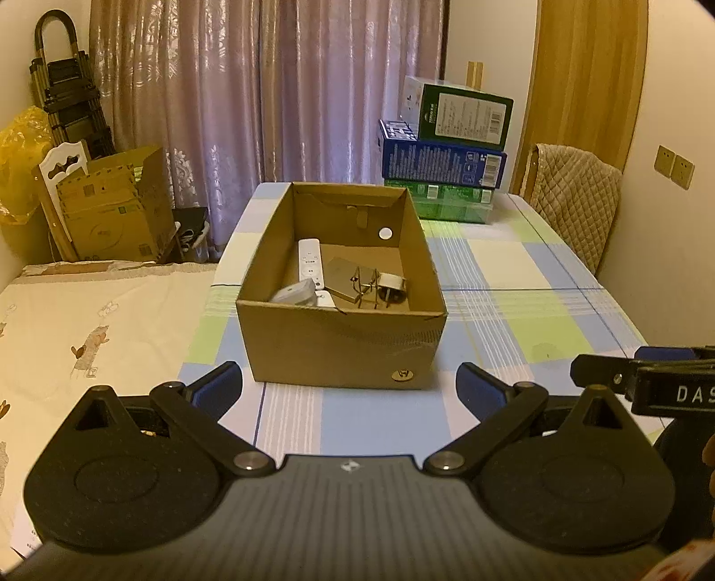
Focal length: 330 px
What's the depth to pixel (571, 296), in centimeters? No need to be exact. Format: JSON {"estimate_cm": 56}
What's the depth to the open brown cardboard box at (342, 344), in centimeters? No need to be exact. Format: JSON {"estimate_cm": 34}
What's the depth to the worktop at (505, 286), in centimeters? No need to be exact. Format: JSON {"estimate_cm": 58}
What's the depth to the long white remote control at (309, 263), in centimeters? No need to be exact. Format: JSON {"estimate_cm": 57}
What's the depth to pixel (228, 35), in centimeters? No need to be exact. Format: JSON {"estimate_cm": 121}
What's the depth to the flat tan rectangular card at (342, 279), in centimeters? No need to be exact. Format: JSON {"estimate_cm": 56}
